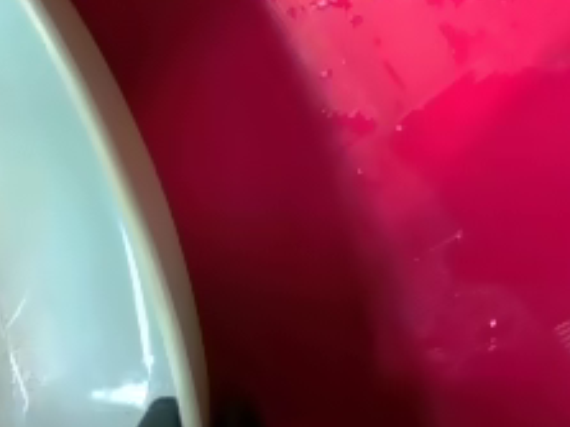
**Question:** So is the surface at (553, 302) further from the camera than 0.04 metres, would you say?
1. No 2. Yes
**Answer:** 2

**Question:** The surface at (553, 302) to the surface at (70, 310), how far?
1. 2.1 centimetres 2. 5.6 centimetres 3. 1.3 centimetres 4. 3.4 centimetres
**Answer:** 2

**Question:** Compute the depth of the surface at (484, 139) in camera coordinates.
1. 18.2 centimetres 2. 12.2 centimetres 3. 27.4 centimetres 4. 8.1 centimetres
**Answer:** 4

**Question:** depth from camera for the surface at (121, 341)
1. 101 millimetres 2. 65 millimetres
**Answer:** 1

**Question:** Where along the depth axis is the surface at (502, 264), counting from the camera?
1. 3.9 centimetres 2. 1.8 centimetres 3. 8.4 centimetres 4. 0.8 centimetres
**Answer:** 3

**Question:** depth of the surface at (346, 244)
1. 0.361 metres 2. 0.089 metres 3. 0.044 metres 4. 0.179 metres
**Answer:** 2

